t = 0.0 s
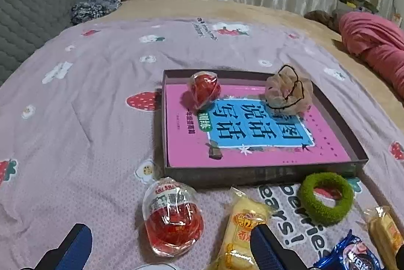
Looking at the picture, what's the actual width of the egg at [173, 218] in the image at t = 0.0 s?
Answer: 50 millimetres
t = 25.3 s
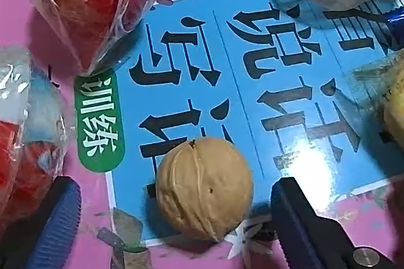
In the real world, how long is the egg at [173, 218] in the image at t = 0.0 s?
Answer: 73 millimetres
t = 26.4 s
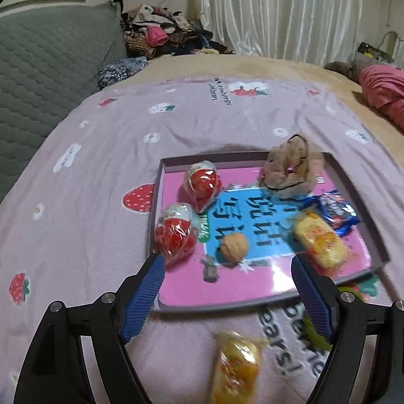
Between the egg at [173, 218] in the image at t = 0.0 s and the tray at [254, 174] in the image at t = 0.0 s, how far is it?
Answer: 120 millimetres
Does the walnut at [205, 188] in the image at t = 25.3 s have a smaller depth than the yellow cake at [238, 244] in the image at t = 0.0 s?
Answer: yes
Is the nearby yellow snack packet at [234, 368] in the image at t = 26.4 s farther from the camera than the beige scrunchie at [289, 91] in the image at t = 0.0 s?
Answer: no
